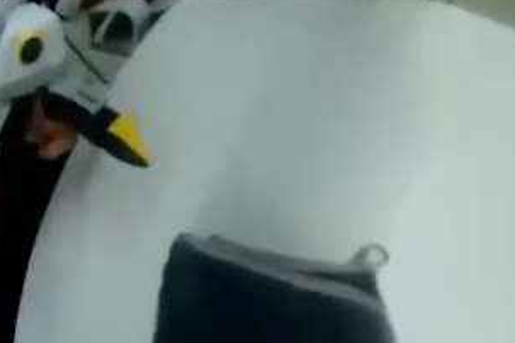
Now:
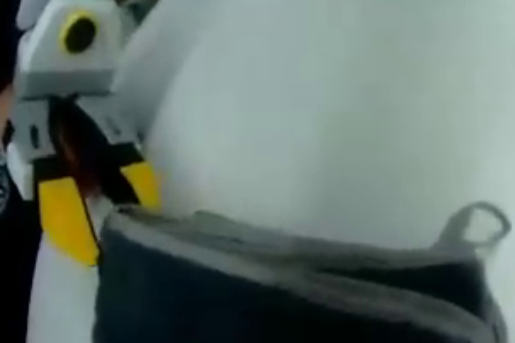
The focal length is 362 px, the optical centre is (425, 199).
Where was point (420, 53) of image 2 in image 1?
[345, 142]
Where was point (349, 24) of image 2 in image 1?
[300, 110]
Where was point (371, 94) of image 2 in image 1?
[313, 167]
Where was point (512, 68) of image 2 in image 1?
[401, 159]
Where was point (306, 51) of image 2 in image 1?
[271, 127]
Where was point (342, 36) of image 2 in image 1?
[296, 119]
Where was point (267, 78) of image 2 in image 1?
[244, 142]
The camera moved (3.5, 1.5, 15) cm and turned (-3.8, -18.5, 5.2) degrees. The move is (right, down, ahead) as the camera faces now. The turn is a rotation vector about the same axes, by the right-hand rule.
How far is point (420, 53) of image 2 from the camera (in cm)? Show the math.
Match in image 1: (345, 142)
Lens distortion: too large to triangulate
Depth ≈ 23.3 cm
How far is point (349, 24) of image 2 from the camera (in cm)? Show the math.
Match in image 1: (300, 110)
Lens distortion: too large to triangulate
Depth ≈ 24.7 cm
